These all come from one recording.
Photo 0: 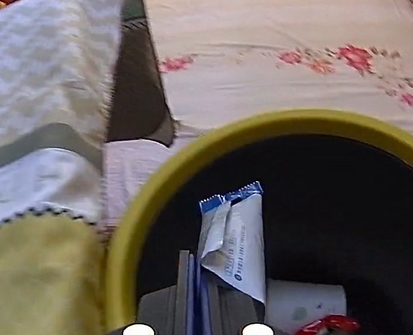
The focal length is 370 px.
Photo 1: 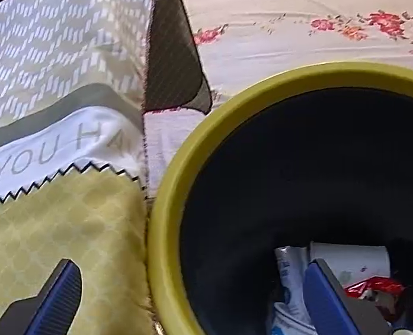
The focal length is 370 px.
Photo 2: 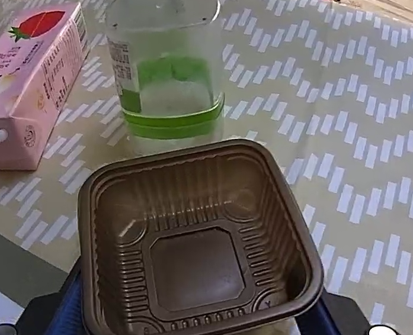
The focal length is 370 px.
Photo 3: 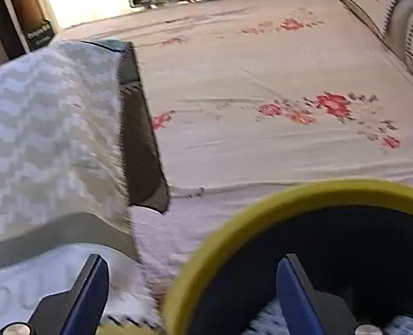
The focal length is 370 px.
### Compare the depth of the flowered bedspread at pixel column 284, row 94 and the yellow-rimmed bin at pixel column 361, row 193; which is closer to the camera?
the yellow-rimmed bin

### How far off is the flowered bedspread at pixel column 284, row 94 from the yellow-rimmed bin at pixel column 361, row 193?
1005 mm

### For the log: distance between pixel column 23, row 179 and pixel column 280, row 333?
212 mm

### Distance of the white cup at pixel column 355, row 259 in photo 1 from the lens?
344 mm

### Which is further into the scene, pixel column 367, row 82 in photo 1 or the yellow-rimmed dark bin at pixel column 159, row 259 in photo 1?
pixel column 367, row 82 in photo 1

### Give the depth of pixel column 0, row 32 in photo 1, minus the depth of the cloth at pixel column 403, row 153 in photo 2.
176 mm

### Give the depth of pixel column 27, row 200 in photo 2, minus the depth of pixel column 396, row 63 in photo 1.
-702 mm

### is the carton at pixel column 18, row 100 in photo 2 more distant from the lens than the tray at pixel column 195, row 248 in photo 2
yes

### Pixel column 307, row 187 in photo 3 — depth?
250 mm

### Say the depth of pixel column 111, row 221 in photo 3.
219 mm

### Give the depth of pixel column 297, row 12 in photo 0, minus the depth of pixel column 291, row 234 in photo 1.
957 mm

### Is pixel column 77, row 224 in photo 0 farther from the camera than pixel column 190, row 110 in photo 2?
yes

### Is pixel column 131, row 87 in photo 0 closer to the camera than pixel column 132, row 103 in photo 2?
no

